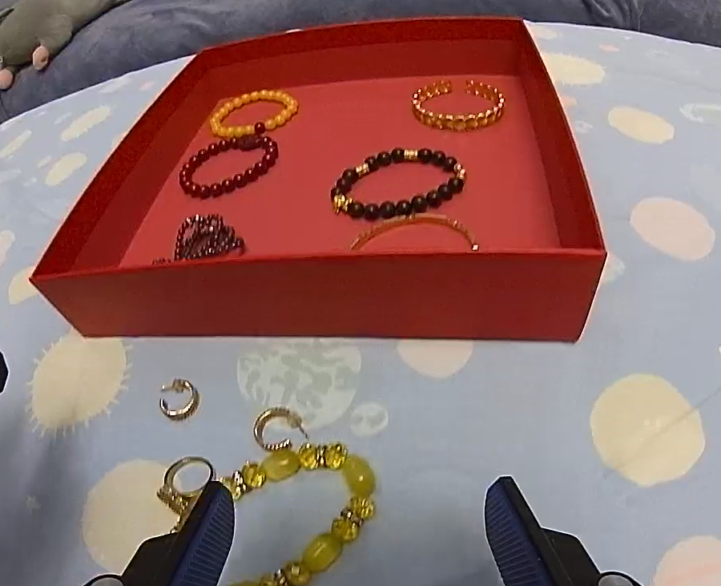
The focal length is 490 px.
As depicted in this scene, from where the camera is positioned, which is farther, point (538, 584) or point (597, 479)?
point (597, 479)

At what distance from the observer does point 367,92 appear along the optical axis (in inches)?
13.40

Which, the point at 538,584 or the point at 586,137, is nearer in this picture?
the point at 538,584

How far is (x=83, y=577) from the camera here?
14.8 cm

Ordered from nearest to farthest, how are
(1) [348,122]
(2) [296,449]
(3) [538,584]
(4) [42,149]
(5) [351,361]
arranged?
(3) [538,584] < (2) [296,449] < (5) [351,361] < (1) [348,122] < (4) [42,149]

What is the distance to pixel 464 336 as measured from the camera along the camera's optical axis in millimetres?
190

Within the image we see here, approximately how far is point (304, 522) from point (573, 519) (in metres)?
0.091

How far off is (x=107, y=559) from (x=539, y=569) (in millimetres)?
161

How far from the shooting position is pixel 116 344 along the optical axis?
224 millimetres

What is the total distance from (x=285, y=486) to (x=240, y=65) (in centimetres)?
31.7

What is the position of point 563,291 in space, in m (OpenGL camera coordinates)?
(0.070, 0.002, -0.162)

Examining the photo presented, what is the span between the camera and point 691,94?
0.309m

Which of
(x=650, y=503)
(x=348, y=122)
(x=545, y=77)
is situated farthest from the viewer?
(x=348, y=122)

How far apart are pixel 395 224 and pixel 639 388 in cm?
13.4

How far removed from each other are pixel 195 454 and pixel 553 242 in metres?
0.181

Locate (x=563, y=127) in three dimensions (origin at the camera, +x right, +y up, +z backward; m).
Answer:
(0.090, 0.077, -0.203)

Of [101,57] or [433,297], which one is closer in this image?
[433,297]

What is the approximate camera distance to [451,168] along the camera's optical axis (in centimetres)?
26.1

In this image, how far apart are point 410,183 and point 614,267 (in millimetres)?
114

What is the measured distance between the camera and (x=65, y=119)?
0.470 metres

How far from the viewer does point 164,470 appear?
17.6cm

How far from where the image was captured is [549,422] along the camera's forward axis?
0.538 ft

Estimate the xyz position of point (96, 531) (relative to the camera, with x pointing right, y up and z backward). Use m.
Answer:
(-0.107, -0.091, -0.161)
